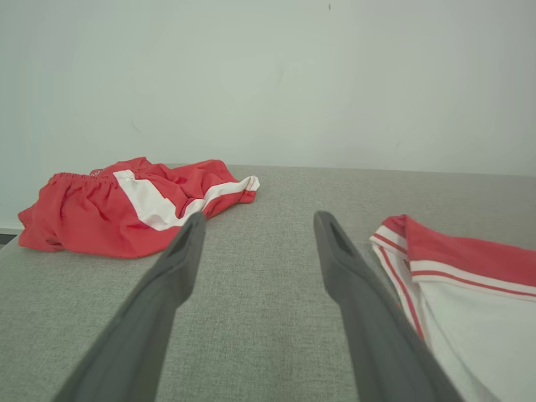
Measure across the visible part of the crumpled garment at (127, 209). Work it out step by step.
Actual size ≈ 26.3 cm
Opposite edges: (23, 230), (260, 183)
Size in the image = sqrt((260 - 23)^2 + (230 - 183)^2) = 242 px
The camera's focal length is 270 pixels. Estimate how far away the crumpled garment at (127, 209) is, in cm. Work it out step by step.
Distance from the camera = focal length * actual size / size in the image = 270 * 26.3 / 242 = 29.3 cm
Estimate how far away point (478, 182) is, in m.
0.41
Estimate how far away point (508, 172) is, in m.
0.60
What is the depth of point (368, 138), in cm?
58.7
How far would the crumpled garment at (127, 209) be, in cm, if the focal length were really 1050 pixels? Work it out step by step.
Distance from the camera = focal length * actual size / size in the image = 1050 * 26.3 / 242 = 114.1 cm
